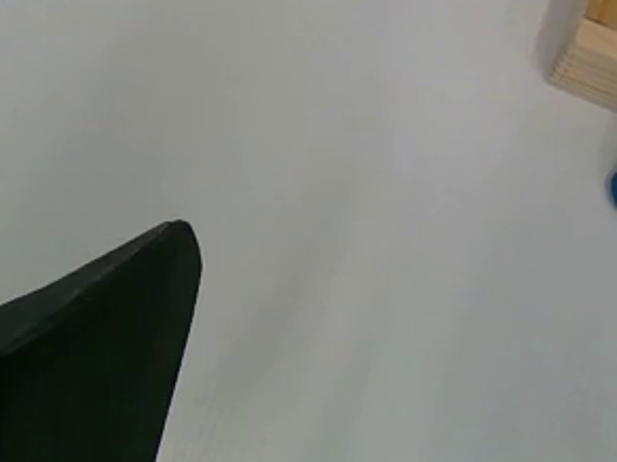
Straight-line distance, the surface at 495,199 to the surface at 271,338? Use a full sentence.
From the surface at 495,199 to the surface at 271,338 it is 5.3 in.

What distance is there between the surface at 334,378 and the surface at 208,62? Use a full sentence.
The 3D distance between the surface at 334,378 and the surface at 208,62 comes to 7.1 in.

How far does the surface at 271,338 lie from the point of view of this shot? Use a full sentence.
Relative to the camera, the surface at 271,338 sits at a depth of 16.1 in.

